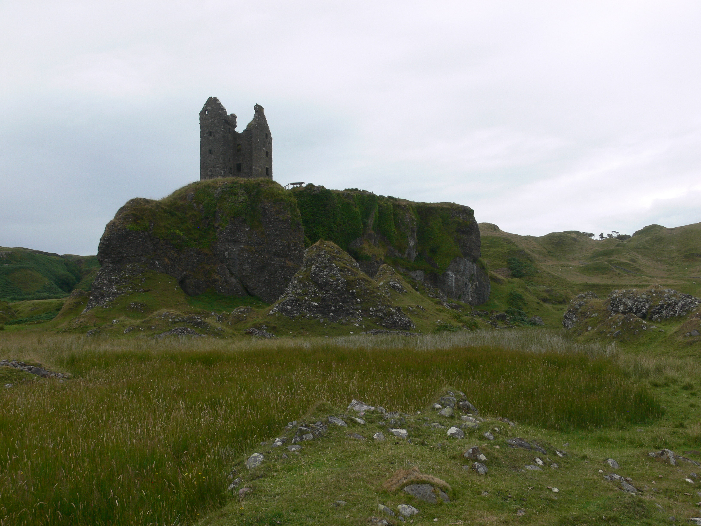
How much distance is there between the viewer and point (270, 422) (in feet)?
21.1

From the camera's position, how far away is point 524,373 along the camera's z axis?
1045 centimetres

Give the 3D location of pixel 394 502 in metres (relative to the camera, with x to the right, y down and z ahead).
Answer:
(0.40, 2.18, 3.67)

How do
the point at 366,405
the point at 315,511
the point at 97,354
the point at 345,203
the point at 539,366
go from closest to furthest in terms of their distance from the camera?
the point at 315,511 < the point at 366,405 < the point at 539,366 < the point at 97,354 < the point at 345,203

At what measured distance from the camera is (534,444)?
555 centimetres

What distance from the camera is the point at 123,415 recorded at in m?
6.66

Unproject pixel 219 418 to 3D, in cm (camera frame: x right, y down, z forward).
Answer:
(-205, 243, 634)

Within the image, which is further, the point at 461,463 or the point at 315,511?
the point at 461,463

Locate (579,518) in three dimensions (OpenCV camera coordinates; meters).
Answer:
(2.09, 2.32, 3.68)

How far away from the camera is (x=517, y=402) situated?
27.4ft

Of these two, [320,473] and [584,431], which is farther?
[584,431]

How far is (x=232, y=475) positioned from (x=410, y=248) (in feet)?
163

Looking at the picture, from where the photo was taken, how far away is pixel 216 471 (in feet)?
14.9

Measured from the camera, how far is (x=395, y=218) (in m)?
54.0

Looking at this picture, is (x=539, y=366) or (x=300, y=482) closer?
(x=300, y=482)

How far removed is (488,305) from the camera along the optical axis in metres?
54.5

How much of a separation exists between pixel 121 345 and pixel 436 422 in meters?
14.3

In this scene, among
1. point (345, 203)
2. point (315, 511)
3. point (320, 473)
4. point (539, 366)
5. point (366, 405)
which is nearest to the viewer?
point (315, 511)

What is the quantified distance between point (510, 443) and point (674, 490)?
1762mm

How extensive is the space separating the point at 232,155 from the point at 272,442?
1927 inches

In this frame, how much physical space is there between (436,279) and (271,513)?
5134cm

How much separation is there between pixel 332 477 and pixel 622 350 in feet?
55.7

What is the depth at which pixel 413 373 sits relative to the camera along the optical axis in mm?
10719
